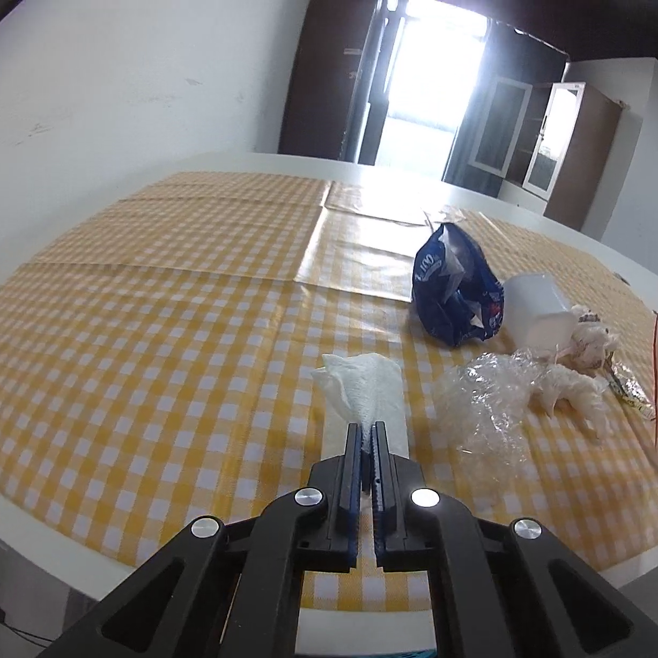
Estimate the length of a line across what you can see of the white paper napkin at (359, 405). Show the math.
Real span ≈ 3.5 cm
Edges: (326, 407), (404, 403)
Span in the image = √((404 − 326)² + (407 − 403)²) = 78 px
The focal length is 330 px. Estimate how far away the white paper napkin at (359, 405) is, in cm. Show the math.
Distance = focal length × real span ÷ span in the image = 330 × 3.5 ÷ 78 = 14.8 cm
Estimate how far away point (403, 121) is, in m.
2.818
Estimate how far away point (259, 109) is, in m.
1.370
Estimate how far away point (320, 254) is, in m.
0.370
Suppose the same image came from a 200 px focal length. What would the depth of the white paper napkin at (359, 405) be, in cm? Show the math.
Distance = focal length × real span ÷ span in the image = 200 × 3.5 ÷ 78 = 9.0 cm
